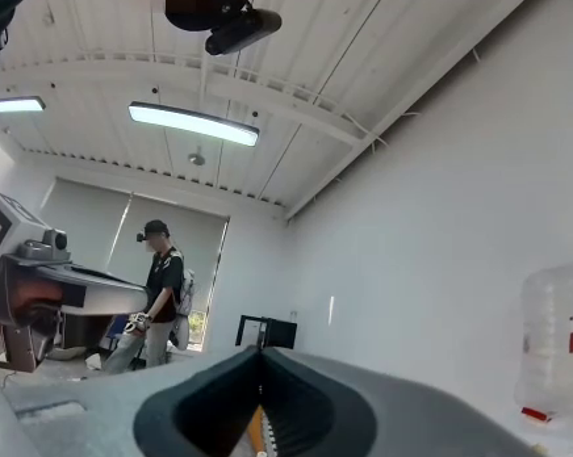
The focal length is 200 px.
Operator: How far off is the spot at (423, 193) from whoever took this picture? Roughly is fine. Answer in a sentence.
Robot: The spot at (423, 193) has a depth from the camera of 1.3 m.
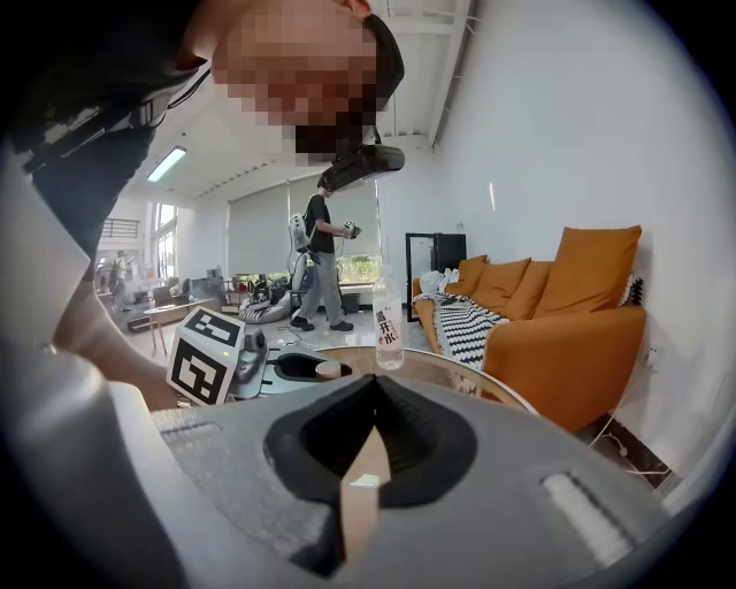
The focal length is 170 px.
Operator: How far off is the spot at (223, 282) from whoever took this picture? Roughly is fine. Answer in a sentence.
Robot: The spot at (223, 282) has a depth from the camera of 3.6 m.
